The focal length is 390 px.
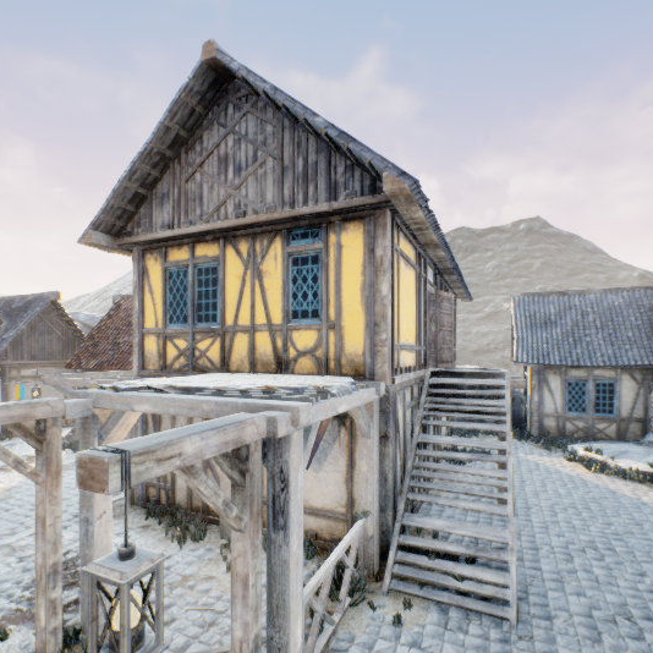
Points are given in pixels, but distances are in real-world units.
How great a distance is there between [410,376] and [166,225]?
5.88 m

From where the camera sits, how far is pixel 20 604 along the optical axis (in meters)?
5.13

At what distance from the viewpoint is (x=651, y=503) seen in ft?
29.8

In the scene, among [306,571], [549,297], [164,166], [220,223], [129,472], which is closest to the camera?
[129,472]

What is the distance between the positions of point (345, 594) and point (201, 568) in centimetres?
254

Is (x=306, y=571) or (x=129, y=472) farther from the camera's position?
(x=306, y=571)

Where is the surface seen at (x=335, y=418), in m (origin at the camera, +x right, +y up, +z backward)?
(0.16, -1.64, -6.81)

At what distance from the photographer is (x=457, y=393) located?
8.62m

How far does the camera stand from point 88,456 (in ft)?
6.53

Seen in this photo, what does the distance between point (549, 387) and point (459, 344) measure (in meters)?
42.9

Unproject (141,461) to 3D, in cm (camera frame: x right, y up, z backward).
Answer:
(-103, -75, -211)

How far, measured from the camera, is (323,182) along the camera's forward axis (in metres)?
6.81

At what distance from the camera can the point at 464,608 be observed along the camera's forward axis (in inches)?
203

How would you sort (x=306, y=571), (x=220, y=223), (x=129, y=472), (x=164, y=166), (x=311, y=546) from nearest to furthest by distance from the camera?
(x=129, y=472) < (x=306, y=571) < (x=311, y=546) < (x=220, y=223) < (x=164, y=166)

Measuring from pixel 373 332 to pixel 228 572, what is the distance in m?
4.55

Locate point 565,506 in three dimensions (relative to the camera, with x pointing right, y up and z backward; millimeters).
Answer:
(5437, -4117, -8803)

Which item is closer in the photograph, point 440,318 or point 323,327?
point 323,327

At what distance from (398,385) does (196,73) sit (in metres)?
6.64

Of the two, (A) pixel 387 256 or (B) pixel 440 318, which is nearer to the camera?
(A) pixel 387 256

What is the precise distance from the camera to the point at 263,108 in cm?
743

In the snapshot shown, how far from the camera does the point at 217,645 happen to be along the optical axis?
4.45m

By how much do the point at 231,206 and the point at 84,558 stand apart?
6.08 m

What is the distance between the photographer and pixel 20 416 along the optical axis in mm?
3934
